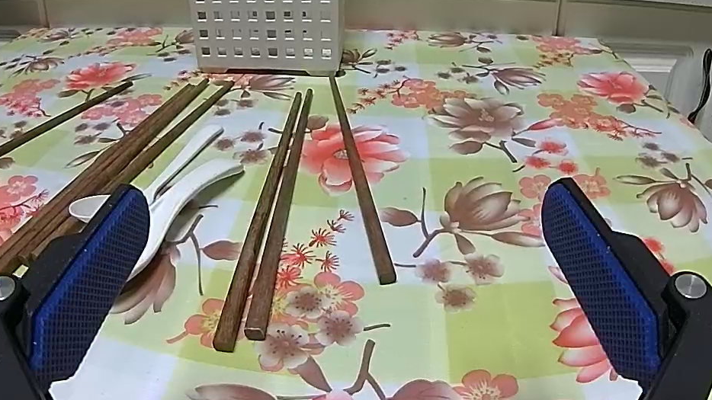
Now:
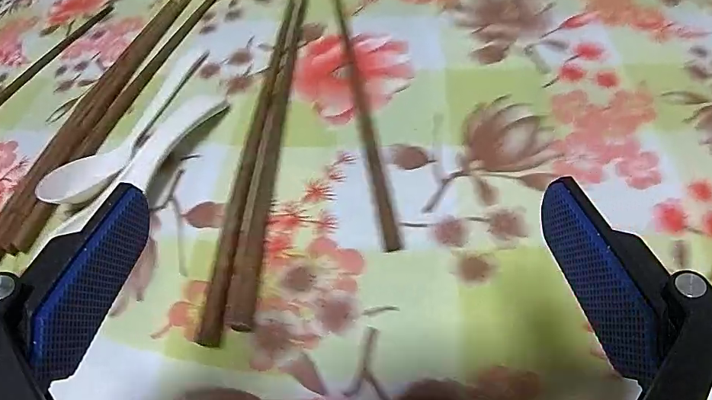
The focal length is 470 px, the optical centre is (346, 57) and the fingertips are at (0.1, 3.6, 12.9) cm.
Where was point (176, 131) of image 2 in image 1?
[194, 185]
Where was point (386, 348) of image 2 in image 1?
[382, 356]
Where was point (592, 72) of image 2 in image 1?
[555, 161]
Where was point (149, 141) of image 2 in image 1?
[169, 191]
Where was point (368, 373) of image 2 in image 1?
[367, 375]
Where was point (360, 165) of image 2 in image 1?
[359, 221]
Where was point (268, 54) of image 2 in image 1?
[278, 135]
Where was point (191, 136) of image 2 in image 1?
[208, 190]
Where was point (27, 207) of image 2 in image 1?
[49, 227]
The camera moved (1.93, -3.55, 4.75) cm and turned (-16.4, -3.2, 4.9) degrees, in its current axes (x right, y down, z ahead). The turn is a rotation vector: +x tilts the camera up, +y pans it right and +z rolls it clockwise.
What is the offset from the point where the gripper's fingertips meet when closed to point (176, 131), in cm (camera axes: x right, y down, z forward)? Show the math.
Match in image 1: (194, 185)
Lens distortion: small
With the camera's turn undone = (194, 185) rotated by (16.4, 3.2, -4.9) degrees = (233, 57)
Parallax in y = 57 - 131 = -74 px
Pixels from centre = 57 - 57 = 0 px
Depth = (focal length * move down - pixels from centre * move ahead) / parallax = (470 * (-3.55) - 0 * 4.75) / (-74) = (-1668.5 - 0) / (-74) = -1668.5 / (-74) = 22.5 cm
Right of the camera: about -8.6 cm
Down from the camera: about 3.8 cm
Offset = (right, down, depth) - fingertips = (-8.6, 3.8, 22.5) - (0.1, 3.6, 12.9) = (-8.7, 0.2, 9.6) cm
Between the fingers? no
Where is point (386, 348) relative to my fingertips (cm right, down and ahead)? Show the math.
Match in image 1: (382, 356)
Lens distortion: noticeable, but triangulation still works here
With the camera's turn undone = (382, 356) rotated by (16.4, 3.2, -4.9) degrees = (420, 189)
Parallax in y = 189 - 348 = -159 px
Pixels from centre = 189 - 57 = 132 px
Depth = (focal length * move down - pixels from centre * move ahead) / parallax = (470 * (-3.55) - 132 * 4.75) / (-159) = (-1668.5 - 627) / (-159) = -2295.5 / (-159) = 14.4 cm
Right of the camera: about 1.4 cm
Down from the camera: about 10.4 cm
Offset = (right, down, depth) - fingertips = (1.4, 10.4, 14.4) - (0.1, 3.6, 12.9) = (1.3, 6.8, 1.5) cm
Between the fingers? no
